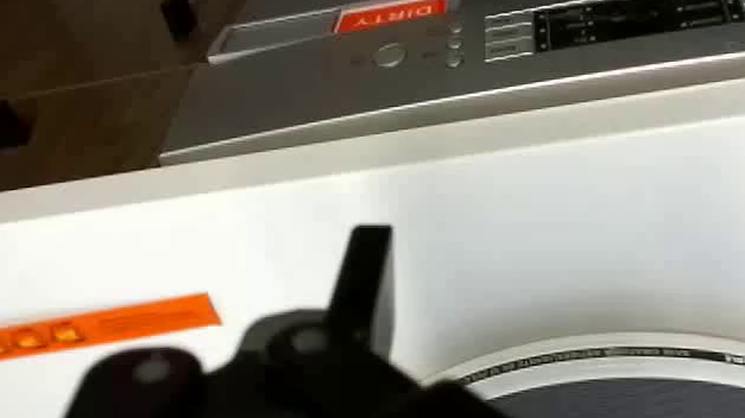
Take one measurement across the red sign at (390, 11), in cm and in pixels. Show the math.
Physical size ≈ 7.8 cm
Edge pixels: (337, 22), (448, 0)
Size in the image = √((448 − 337)² + (22 − 0)²) = 113 px
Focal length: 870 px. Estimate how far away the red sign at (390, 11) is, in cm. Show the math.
Distance from the camera = focal length × physical size ÷ size in the image = 870 × 7.8 ÷ 113 = 60.1 cm
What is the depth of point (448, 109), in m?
0.49
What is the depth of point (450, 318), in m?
0.53
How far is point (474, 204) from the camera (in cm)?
47.8
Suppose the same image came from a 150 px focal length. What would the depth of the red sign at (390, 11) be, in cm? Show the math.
Distance from the camera = focal length × physical size ÷ size in the image = 150 × 7.8 ÷ 113 = 10.4 cm
